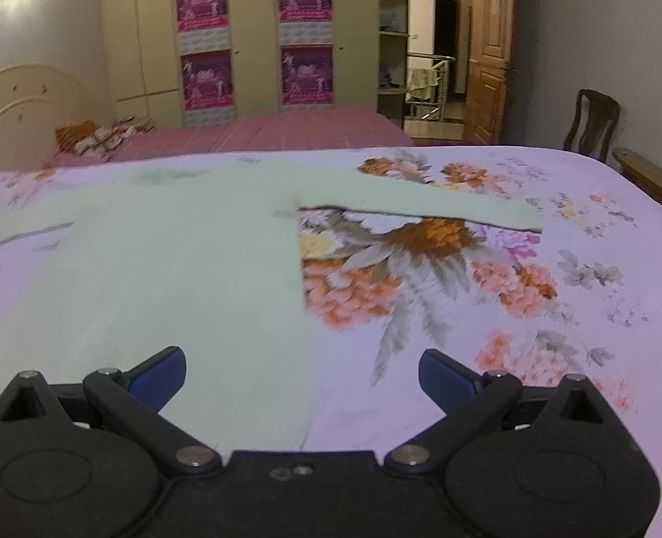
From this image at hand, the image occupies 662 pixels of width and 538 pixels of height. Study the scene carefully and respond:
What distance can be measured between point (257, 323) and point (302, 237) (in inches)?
6.45

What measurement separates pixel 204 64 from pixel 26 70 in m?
1.33

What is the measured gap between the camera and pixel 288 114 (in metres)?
2.09

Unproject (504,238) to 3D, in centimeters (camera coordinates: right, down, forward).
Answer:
(24.6, -4.3, 47.6)

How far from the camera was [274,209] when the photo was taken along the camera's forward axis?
519 millimetres

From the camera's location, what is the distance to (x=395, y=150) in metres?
0.73

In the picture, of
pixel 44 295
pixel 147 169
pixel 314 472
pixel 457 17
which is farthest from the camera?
pixel 457 17

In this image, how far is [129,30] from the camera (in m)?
1.95

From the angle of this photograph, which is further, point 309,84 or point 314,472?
point 309,84

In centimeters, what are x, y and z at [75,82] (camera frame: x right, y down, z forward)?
(-155.7, -116.7, 163.2)

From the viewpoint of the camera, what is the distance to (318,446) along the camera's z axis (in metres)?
0.25

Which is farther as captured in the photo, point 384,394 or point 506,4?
point 506,4

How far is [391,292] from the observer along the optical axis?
1.278ft

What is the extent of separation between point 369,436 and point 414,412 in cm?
4.3

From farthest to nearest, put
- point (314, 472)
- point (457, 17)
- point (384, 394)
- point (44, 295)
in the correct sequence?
point (457, 17) → point (44, 295) → point (384, 394) → point (314, 472)

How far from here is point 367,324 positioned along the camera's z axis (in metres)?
0.35

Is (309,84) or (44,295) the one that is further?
(309,84)

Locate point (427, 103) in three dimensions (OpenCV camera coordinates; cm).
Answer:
(126.4, -210.9, 423.8)

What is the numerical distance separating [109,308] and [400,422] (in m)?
0.32

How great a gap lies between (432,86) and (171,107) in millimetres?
3236

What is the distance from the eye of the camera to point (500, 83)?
2485mm

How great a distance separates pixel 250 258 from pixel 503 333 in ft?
0.97

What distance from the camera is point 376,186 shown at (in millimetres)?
580
